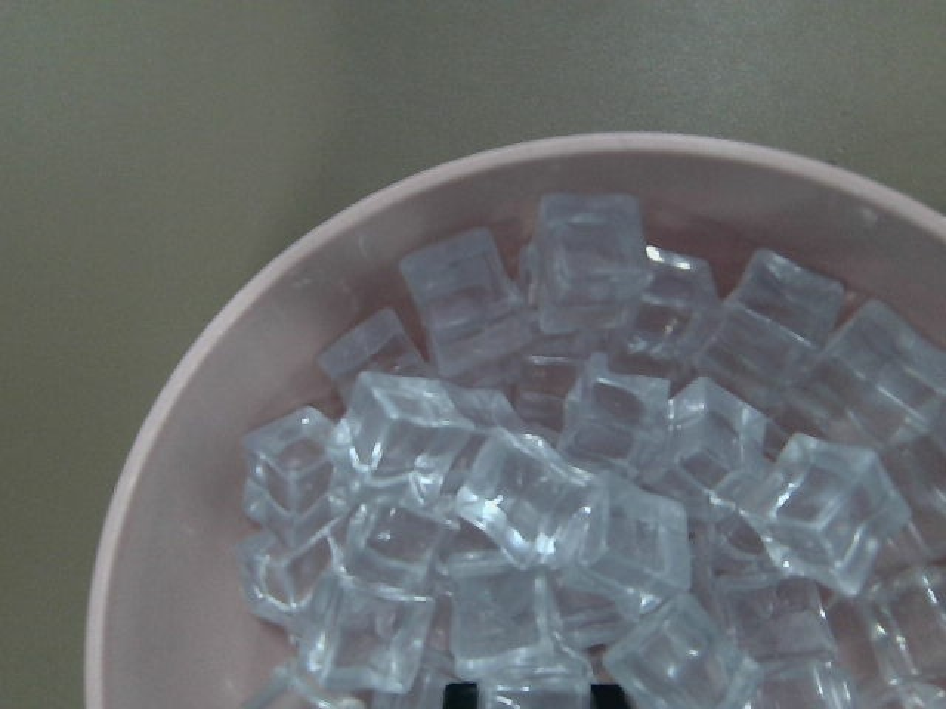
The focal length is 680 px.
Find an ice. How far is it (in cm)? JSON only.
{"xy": [825, 508], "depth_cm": 14.3}
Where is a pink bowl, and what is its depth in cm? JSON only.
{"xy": [172, 641], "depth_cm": 15.0}
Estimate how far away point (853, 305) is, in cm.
14.2
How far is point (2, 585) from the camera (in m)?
0.254
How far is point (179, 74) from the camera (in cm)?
24.7
